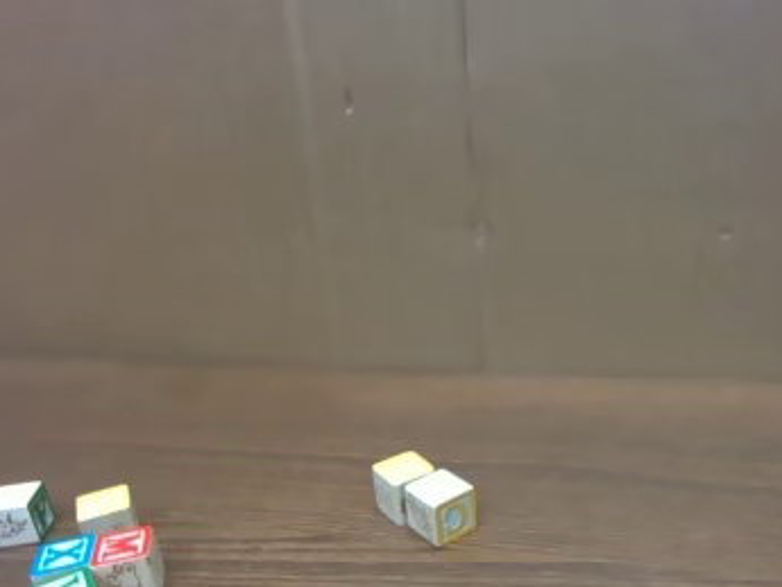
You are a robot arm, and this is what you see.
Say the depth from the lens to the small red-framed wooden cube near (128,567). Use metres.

The small red-framed wooden cube near (128,567) sits about 0.390 m away.

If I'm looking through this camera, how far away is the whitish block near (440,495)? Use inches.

It's 16.6 in away.

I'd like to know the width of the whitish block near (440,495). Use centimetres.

4.0 cm

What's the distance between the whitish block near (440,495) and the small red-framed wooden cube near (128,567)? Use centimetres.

It's about 17.3 cm.

